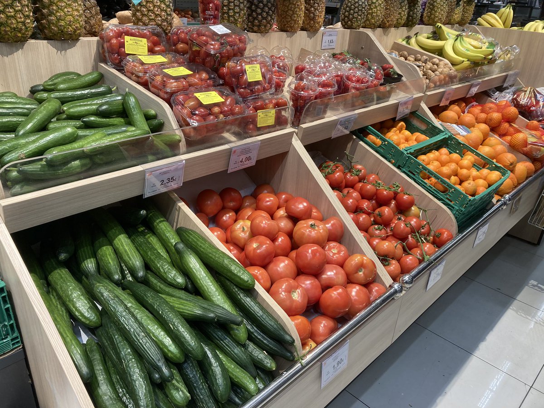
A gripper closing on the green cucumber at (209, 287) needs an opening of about 0.04 metres.
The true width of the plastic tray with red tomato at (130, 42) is 0.11 metres.
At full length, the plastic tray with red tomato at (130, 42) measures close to 0.17 metres.
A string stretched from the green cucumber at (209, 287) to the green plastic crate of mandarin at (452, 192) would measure 0.85 metres.
